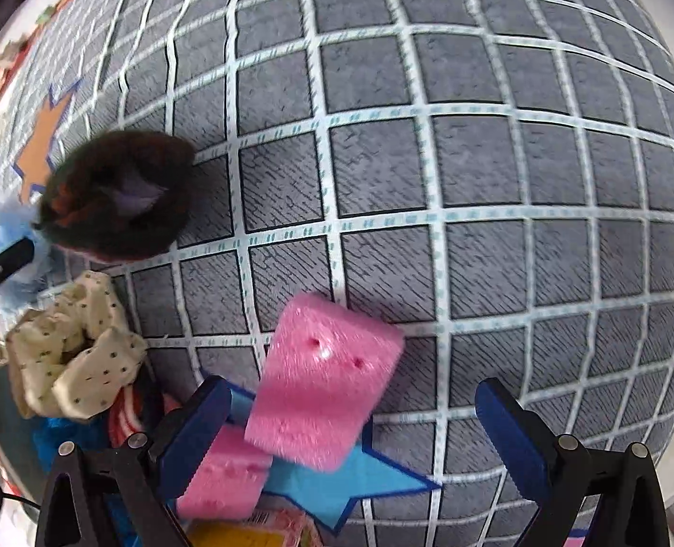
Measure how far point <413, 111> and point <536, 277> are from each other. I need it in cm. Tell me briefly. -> They're about 7.9 centimetres apart.
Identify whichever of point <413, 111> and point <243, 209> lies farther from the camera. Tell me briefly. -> Point <243, 209> sits farther back.
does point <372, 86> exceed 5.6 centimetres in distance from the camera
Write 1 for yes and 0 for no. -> 1
